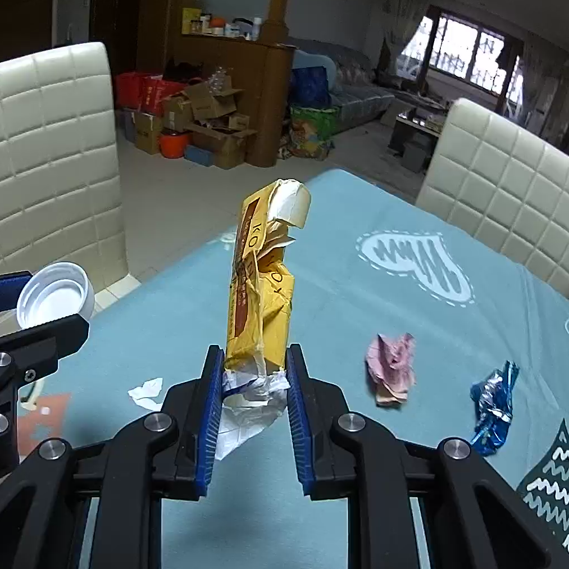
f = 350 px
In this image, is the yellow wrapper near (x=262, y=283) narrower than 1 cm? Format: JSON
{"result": false}
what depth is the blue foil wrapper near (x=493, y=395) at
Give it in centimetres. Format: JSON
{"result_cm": 23.6}
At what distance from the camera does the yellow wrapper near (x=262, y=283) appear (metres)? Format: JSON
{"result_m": 0.112}
